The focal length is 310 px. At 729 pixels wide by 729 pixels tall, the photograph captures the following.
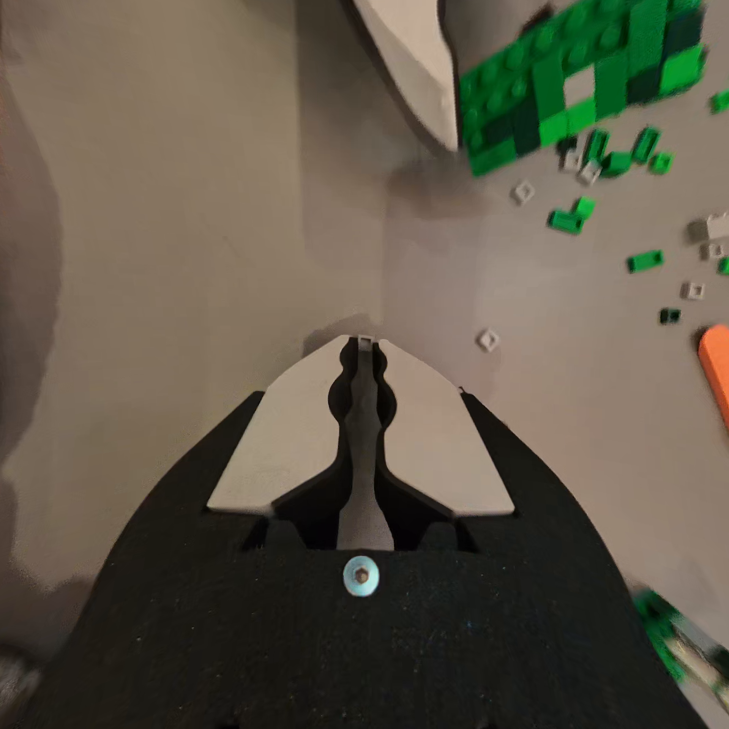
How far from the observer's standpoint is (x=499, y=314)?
156 millimetres

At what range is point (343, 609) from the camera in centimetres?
4.6

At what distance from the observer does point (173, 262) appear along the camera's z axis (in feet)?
0.480

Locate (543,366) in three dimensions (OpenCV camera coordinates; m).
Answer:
(0.093, 0.001, 0.158)

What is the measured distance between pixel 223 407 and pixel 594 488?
19.9 cm

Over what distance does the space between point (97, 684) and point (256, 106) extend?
0.194 m

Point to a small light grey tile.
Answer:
(365,342)

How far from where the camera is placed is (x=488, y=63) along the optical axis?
0.328 ft

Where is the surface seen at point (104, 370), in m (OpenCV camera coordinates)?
(-0.126, 0.003, 0.148)

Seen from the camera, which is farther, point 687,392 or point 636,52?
point 687,392

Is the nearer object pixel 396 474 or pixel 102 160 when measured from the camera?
pixel 396 474

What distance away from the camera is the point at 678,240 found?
0.516 feet

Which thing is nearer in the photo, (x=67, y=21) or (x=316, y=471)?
(x=316, y=471)

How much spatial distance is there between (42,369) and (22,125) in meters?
0.111

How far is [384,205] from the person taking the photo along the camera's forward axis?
0.150 m

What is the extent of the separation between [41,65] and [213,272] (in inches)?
4.60

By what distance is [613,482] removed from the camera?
164mm

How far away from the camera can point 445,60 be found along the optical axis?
0.094m
